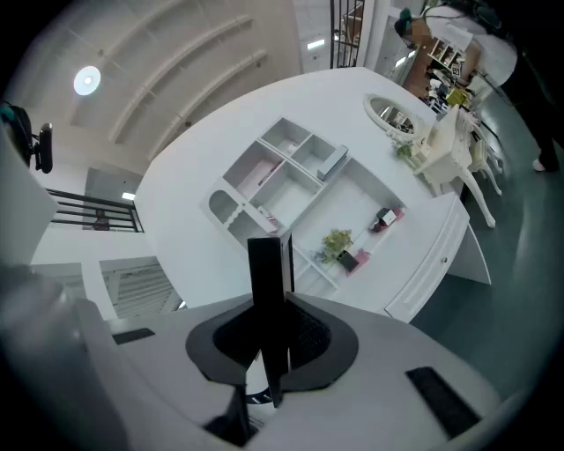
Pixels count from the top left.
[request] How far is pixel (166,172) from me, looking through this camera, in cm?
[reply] 151.6cm
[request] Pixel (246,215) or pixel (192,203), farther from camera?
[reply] Pixel (192,203)
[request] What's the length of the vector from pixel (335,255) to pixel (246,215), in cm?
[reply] 68.8cm
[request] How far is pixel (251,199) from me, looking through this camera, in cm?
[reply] 90.3cm
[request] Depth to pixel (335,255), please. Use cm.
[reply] 90.6cm
